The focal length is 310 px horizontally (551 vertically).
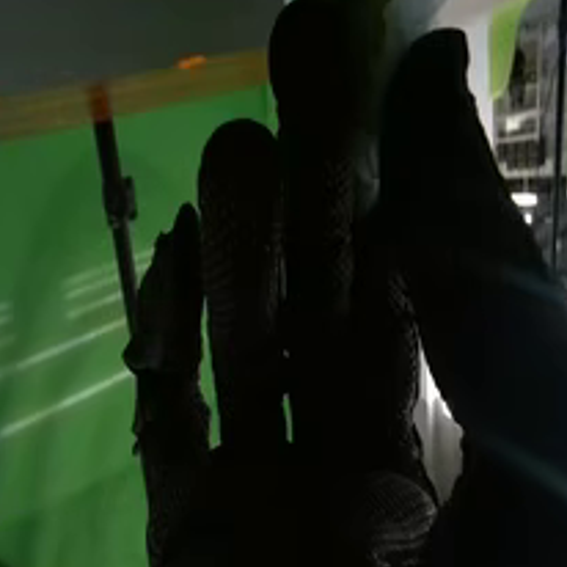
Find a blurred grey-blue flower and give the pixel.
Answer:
(416,6)

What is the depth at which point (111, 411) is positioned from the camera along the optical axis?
47.95 inches

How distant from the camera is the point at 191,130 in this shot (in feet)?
3.919

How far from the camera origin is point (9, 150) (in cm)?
102.7

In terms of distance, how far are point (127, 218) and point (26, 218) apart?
0.975m

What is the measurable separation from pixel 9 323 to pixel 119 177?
1023 mm

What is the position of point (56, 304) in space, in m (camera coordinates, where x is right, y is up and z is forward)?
(-0.825, -0.042, 1.113)

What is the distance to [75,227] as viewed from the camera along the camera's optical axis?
3.696ft

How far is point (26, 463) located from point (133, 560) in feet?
1.509

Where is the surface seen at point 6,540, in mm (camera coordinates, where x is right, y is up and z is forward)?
(-990, -518, 1095)

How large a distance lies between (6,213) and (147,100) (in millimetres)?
1046

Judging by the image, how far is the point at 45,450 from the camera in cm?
112.7

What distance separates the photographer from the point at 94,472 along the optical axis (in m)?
1.208

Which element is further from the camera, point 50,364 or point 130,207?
point 50,364

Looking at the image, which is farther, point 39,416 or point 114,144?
point 39,416

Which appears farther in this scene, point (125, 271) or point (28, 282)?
point (28, 282)

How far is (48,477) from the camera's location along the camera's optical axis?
1.137 m

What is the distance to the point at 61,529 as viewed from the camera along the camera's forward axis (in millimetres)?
1171
